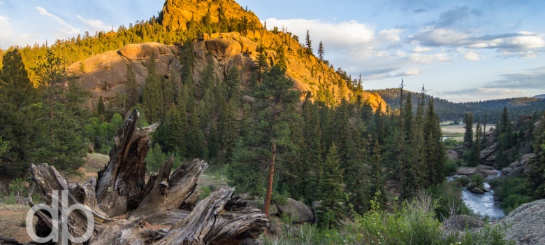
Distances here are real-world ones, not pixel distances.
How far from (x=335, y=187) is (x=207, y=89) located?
53.8m

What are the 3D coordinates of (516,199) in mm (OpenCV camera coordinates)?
(28350, 8989, 34250)

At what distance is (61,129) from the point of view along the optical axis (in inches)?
934

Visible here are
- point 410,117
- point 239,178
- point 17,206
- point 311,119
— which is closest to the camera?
point 17,206

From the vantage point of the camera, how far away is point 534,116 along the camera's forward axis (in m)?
72.0

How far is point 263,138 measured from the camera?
19.9m

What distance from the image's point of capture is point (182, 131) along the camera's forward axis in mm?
56062

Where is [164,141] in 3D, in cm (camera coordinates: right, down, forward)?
(-2071, 369, 5644)

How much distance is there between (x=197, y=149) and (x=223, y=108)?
483 inches

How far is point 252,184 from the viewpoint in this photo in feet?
66.9

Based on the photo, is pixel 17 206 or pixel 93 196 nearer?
pixel 93 196

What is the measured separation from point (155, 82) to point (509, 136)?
8075 centimetres

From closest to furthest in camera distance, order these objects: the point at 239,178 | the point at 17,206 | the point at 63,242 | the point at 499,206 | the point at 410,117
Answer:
the point at 63,242
the point at 17,206
the point at 239,178
the point at 499,206
the point at 410,117

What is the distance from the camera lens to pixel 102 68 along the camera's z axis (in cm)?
7181

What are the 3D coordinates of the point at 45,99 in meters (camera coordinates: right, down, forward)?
(-20.23, -2.02, 26.17)

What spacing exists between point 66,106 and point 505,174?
6565 centimetres

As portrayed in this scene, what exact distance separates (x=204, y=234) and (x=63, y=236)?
8.88 ft

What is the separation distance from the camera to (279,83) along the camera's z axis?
19750mm

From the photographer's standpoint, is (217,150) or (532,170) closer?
(532,170)

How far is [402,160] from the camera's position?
3781 centimetres

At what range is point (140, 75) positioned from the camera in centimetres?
7681

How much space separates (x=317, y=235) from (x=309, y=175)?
23.8 meters
